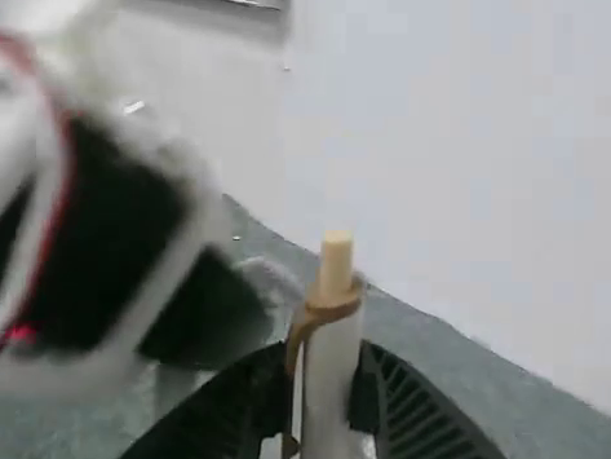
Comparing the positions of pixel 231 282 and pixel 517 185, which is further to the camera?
pixel 517 185

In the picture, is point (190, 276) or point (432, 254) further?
point (432, 254)

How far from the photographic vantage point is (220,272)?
12.9cm

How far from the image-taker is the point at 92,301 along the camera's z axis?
109 millimetres

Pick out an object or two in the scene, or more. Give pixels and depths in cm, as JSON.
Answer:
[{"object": "white wall", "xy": [553, 124], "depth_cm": 42.0}]

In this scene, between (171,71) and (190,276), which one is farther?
(171,71)

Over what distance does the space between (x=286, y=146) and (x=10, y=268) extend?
0.55 meters

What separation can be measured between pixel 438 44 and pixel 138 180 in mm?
423

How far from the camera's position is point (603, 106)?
0.39 metres

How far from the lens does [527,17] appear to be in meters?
0.42

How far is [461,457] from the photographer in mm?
88

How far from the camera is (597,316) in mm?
415

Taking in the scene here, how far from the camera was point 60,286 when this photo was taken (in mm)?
106

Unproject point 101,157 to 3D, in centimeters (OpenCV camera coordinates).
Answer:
(-3.5, -1.2, 10.5)

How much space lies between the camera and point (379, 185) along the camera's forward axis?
1.825 ft

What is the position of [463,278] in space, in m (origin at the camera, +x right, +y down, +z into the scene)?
(0.137, 0.043, 0.497)

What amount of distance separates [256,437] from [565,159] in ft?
1.27

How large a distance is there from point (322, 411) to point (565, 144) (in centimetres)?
36.6
